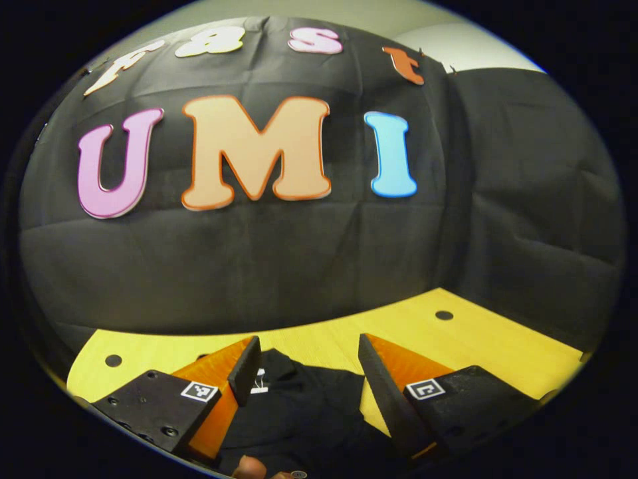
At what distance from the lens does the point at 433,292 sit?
58.8cm

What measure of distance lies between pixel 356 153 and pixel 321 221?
0.688ft

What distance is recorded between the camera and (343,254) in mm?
491

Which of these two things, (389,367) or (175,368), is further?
(175,368)

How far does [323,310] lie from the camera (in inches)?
19.68

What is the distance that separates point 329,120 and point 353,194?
215mm

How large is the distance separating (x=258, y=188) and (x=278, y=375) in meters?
0.411

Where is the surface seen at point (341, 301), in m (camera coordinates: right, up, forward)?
(0.059, -0.179, 0.513)

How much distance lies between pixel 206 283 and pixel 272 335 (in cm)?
20.7

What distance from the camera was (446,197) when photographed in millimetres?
565

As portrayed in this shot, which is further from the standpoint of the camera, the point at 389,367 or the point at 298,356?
the point at 298,356

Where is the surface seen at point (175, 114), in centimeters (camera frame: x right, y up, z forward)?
(-33.2, 33.9, 32.3)

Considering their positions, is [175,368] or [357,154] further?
[357,154]

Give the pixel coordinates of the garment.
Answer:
[298, 412]

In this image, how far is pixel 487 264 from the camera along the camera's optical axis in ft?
1.679

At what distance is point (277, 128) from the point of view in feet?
1.301

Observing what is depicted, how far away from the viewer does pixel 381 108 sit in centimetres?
46.8

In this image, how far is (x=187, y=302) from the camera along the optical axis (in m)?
0.400
